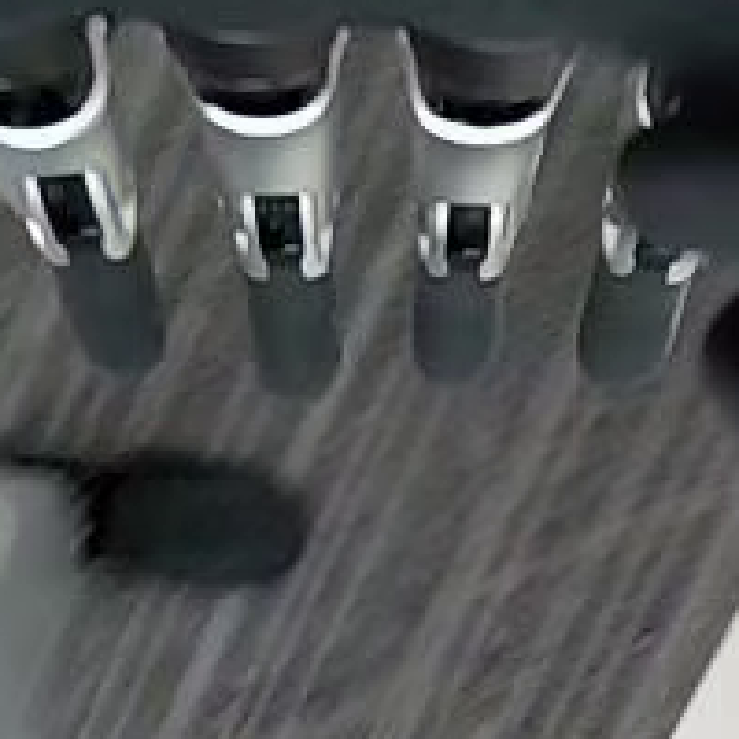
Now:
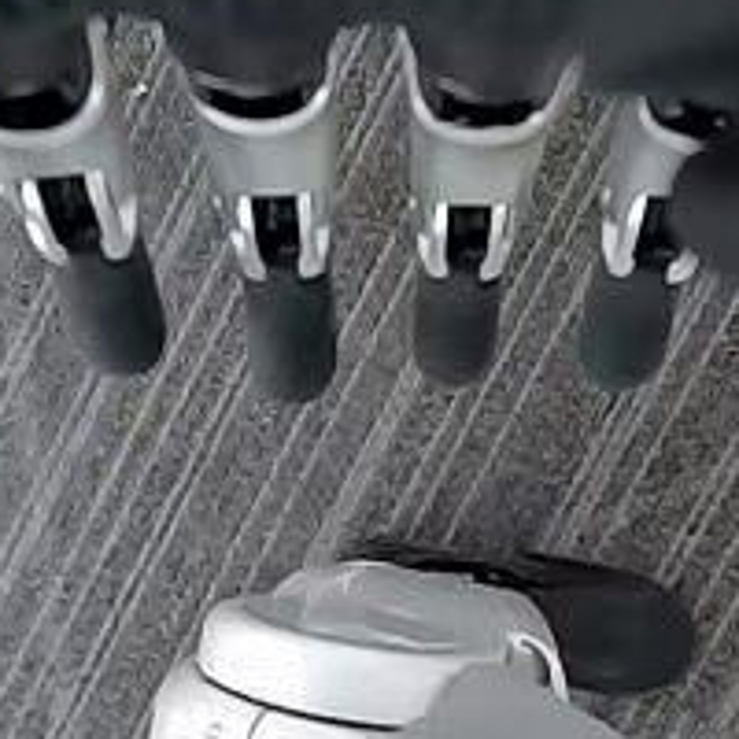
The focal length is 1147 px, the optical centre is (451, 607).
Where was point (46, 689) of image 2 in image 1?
out of view
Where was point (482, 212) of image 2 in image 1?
on the gripper
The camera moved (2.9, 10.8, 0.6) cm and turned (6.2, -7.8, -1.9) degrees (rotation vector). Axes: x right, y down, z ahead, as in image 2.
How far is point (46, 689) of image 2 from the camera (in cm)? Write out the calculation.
Same point in image 1: out of view, so can't triangulate
Depth by eye ≈ 65.9 cm
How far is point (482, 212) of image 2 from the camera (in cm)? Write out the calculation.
Same point in image 1: it moves with the camera, so can't triangulate
Depth by eye ≈ 17.5 cm
